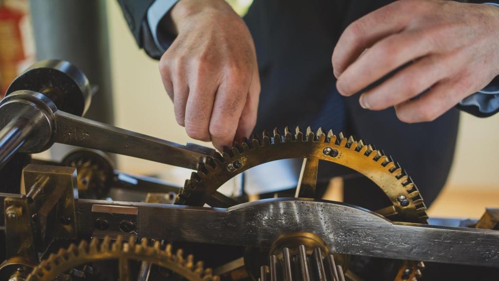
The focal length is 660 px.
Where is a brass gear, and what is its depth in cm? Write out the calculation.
Pixel: (313, 153)
Edge pixels: (201, 163), (417, 189)
Span in pixels = √((417 − 201)² + (189 − 163)²) = 218 px
Real span ≈ 17.6 cm
Depth = focal length × real span / span in pixels = 660 × 17.6 / 218 = 53.3 cm
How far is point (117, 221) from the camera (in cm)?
52.5
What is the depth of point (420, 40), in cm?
46.9
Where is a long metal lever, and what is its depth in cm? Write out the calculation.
Pixel: (125, 142)
Edge pixels: (55, 125), (214, 155)
Span in pixels = √((214 − 55)² + (155 − 125)²) = 162 px
Real span ≈ 13.7 cm
Depth = focal length × real span / span in pixels = 660 × 13.7 / 162 = 55.8 cm
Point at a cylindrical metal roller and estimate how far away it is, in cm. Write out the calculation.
Pixel: (56, 84)
Edge pixels: (21, 73), (91, 96)
Span in pixels = √((91 − 21)² + (96 − 73)²) = 74 px
Real span ≈ 6.9 cm
Depth = focal length × real span / span in pixels = 660 × 6.9 / 74 = 61.5 cm
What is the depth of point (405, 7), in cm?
48.3
